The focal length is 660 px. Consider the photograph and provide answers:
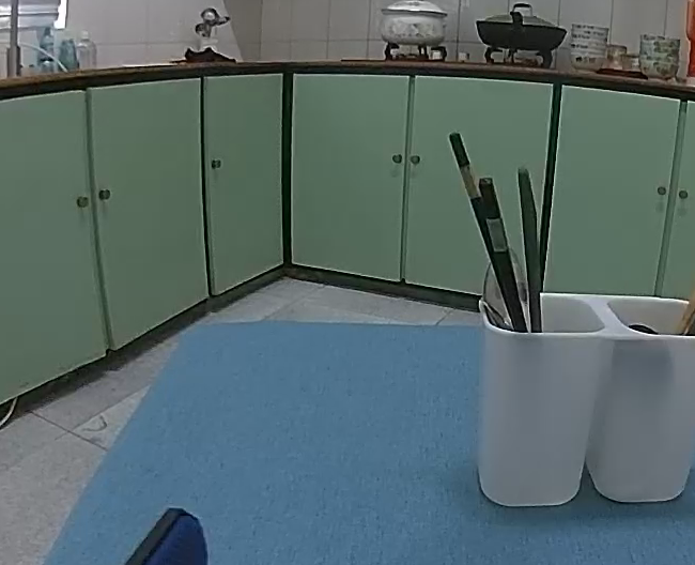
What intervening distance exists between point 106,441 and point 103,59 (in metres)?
1.381

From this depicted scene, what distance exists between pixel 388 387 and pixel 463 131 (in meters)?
1.541

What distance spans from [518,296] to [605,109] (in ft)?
5.208

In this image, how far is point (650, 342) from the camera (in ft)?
1.134

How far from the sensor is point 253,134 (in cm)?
213.2

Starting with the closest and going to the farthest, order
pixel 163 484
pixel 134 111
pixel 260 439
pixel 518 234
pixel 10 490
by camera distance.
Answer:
pixel 163 484 → pixel 260 439 → pixel 10 490 → pixel 134 111 → pixel 518 234

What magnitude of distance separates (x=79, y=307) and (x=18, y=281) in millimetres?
203

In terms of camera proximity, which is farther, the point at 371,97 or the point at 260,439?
the point at 371,97

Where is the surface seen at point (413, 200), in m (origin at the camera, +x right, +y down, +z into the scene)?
(0.209, -0.265, 2.109)

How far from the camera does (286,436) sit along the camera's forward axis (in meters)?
0.478

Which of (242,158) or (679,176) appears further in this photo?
(242,158)

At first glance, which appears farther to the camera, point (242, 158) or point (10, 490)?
point (242, 158)

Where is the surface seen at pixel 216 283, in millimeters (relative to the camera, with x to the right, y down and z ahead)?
(-423, -1, 2088)

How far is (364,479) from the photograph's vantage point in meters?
0.424

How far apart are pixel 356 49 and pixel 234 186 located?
0.930 meters

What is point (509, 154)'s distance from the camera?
1900mm

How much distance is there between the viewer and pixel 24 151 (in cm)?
137.4

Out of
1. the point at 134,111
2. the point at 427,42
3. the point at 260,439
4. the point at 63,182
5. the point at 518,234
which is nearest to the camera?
the point at 260,439

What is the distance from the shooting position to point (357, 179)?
2.187 metres

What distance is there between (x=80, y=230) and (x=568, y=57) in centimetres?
156.8

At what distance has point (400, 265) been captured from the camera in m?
2.204

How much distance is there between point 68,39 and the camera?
6.322 ft

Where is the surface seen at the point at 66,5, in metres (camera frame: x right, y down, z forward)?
(-0.976, -0.921, 1.931)
